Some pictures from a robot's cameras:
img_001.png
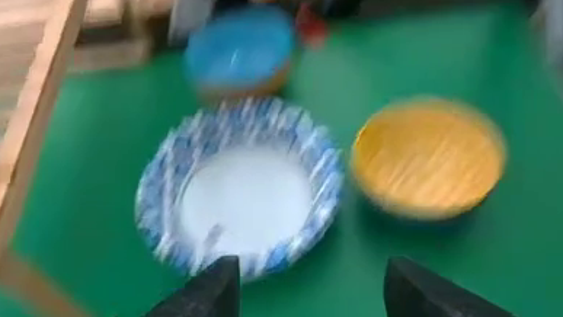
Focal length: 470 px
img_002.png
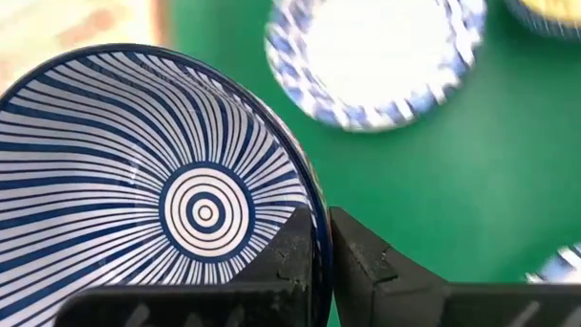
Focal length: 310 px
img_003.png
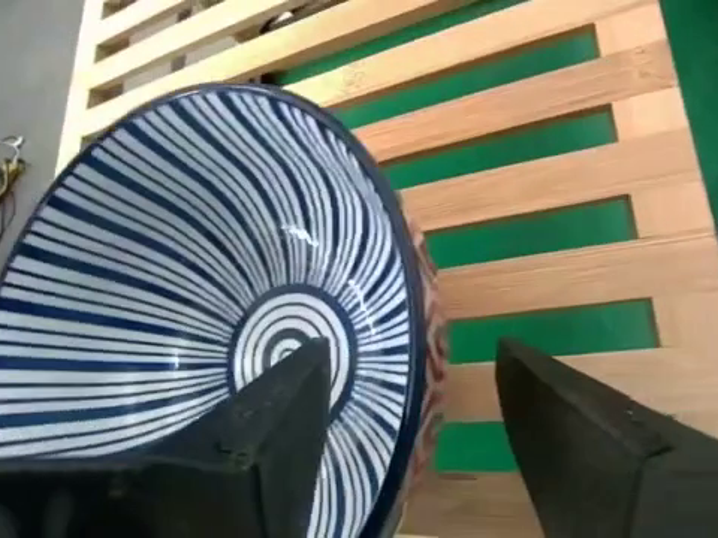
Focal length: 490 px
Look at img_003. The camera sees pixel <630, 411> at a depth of 69 mm.
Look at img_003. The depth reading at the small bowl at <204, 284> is 144 mm.
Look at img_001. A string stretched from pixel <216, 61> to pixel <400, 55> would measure 216 mm.
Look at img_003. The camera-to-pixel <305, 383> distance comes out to 83 mm.
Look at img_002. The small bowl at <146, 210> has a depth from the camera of 150 mm.
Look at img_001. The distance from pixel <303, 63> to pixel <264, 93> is 98 mm.
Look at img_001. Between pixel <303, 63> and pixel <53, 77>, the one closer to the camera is pixel <53, 77>.
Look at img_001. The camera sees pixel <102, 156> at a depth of 518 mm.
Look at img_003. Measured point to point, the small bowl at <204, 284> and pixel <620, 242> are 113 mm apart.
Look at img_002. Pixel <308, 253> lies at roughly 72 mm from the camera.
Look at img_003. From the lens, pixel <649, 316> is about 113 mm away.
